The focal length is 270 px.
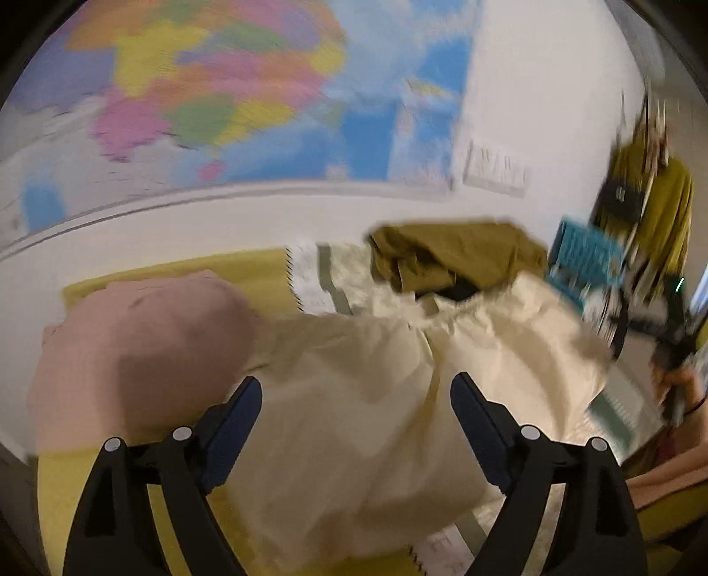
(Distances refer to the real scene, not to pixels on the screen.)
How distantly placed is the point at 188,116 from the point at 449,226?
18.54 inches

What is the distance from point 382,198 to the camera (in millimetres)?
444

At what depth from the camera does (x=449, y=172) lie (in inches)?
18.00

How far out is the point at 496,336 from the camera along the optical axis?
34.2cm

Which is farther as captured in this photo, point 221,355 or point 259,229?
point 259,229

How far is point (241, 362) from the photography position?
0.793ft

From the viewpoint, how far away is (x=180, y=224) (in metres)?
0.332

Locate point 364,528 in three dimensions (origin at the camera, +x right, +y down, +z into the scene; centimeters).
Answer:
(0.7, 16.5, 14.4)

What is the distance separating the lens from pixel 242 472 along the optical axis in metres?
0.175

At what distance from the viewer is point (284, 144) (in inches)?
12.91

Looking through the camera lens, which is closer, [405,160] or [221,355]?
[221,355]

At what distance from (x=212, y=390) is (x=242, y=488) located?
0.093 m

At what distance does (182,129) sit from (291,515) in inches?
16.77

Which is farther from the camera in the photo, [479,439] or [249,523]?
[249,523]

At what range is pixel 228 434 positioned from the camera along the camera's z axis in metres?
0.073

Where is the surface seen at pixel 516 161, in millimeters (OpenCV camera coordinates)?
(375, -320, 494)

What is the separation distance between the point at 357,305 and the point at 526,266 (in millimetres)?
365
